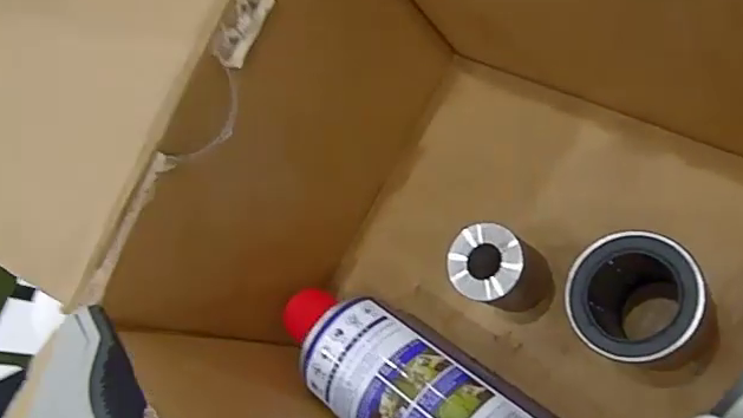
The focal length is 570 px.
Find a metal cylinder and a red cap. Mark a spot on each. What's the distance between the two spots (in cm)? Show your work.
Metal cylinder: at (497, 270), depth ≈ 28.4 cm
Red cap: at (308, 306), depth ≈ 32.4 cm
Gap across the image ≈ 10.4 cm
Depth gap = 32.4 - 28.4 = 4.0 cm
Total distance = √(gap across the image² + depth gap²) = √(10.4² + 4.0²) = 11.1 cm
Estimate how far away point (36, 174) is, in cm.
25.3
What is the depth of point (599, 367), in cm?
28.3
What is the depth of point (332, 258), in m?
0.363
